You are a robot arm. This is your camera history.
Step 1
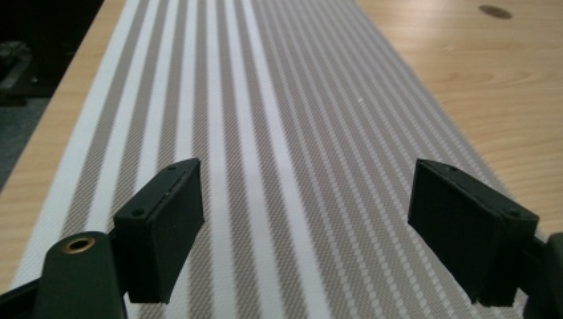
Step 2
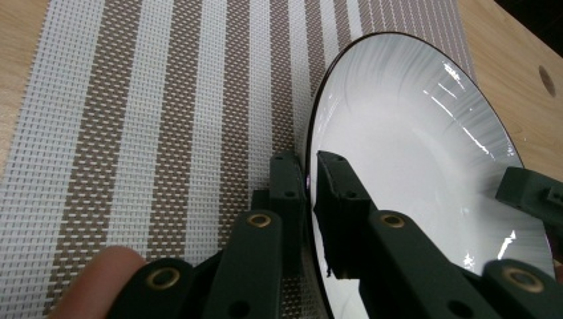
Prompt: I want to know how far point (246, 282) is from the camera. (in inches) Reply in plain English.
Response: That's 2.0 inches.

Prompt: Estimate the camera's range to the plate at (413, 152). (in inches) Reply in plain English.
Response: Depth: 6.7 inches.

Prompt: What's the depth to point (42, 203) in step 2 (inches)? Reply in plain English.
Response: Depth: 3.1 inches.

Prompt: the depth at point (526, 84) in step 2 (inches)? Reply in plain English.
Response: Point (526, 84) in step 2 sits about 13.4 inches away.

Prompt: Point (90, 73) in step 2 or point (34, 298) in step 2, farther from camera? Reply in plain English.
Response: Farther: point (90, 73) in step 2

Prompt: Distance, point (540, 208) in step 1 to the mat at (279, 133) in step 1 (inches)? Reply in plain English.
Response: Around 7.5 inches.

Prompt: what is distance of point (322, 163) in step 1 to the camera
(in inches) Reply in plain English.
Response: It's about 8.0 inches away.

